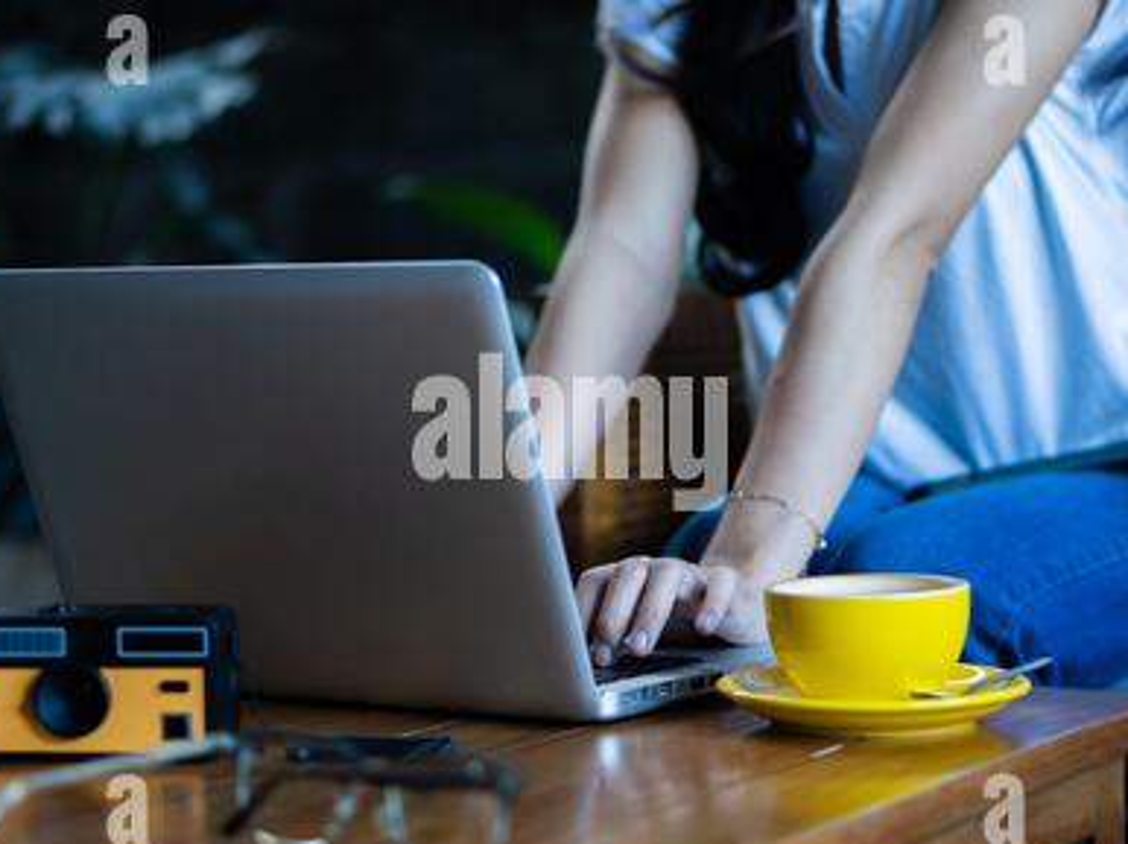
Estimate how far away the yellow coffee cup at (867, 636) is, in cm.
96.9
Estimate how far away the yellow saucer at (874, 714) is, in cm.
95.9
